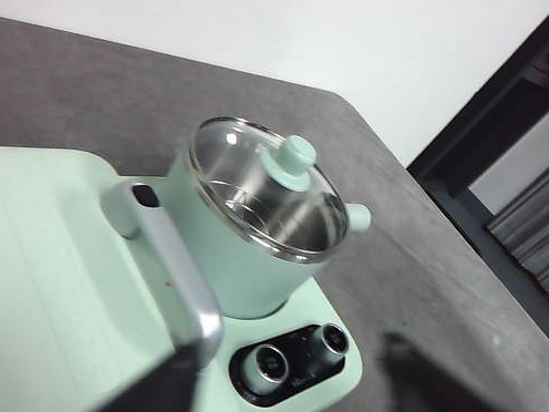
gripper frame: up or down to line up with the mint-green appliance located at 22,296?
Down.

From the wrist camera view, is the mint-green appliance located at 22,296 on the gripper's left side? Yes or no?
Yes.

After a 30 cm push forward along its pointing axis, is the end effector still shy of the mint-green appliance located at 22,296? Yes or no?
No.

